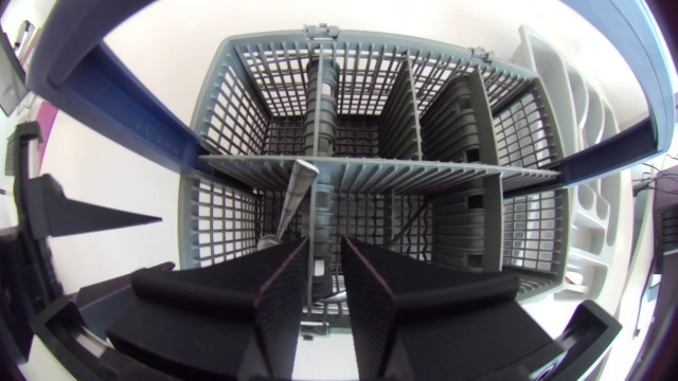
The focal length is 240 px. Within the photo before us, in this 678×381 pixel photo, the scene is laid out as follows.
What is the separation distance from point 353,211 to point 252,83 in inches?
5.34

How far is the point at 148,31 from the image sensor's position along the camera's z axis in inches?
10.57

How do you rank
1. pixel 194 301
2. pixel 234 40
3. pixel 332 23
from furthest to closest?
1. pixel 332 23
2. pixel 234 40
3. pixel 194 301

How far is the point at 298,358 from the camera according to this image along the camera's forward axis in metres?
0.187

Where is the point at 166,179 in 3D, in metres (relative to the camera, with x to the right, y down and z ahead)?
(-0.178, 0.001, 0.221)

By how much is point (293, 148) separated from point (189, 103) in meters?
0.144

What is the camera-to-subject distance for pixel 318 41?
13.1 cm

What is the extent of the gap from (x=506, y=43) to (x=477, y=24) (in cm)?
5.8

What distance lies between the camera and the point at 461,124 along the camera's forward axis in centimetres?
14.2

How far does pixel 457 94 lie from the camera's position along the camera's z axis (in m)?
0.142

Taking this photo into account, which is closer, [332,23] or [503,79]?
[503,79]

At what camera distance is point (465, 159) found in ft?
0.457

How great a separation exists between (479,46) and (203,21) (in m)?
0.399

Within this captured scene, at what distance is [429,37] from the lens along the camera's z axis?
0.833ft

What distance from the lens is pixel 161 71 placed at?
0.248 meters

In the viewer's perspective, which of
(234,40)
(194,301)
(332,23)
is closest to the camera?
(194,301)

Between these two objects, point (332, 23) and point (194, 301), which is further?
point (332, 23)

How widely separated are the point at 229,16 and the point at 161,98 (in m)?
0.149

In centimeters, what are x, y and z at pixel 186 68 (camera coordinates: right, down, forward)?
(-18.3, -14.2, 24.7)

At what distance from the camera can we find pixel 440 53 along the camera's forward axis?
127 mm

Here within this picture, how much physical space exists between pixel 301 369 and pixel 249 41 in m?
0.283

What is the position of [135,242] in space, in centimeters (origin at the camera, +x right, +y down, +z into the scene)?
(-22.7, 7.6, 20.7)
